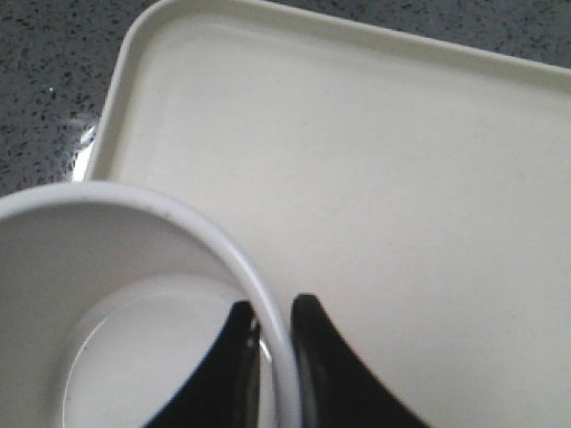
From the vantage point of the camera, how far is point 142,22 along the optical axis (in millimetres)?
215

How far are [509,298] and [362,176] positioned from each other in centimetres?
7.6

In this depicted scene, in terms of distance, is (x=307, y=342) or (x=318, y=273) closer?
(x=307, y=342)

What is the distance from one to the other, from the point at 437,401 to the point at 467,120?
0.115 m

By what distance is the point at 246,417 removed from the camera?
0.252 ft

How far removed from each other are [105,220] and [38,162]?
0.105 meters

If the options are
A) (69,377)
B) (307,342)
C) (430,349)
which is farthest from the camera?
(430,349)

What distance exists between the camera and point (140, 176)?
0.214 metres

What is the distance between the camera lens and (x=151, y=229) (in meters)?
0.130

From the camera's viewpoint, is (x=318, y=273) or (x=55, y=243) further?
(x=318, y=273)

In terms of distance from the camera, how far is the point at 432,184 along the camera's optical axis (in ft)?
0.753

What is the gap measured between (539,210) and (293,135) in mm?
106

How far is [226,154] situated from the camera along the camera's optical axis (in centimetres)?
22.1

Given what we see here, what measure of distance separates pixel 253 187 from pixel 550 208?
0.407 feet

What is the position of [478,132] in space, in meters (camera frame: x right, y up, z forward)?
(0.082, 0.035, 0.237)

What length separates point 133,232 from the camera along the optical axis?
0.435ft

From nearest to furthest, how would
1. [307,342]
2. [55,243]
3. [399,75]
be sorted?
[307,342] → [55,243] → [399,75]

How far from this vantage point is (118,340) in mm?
168

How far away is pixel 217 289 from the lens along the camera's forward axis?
0.166 m

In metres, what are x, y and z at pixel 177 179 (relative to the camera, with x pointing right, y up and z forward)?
(-0.043, 0.014, 0.216)

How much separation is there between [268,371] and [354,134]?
0.339 ft

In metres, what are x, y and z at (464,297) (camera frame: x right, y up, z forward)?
(0.070, -0.033, 0.222)
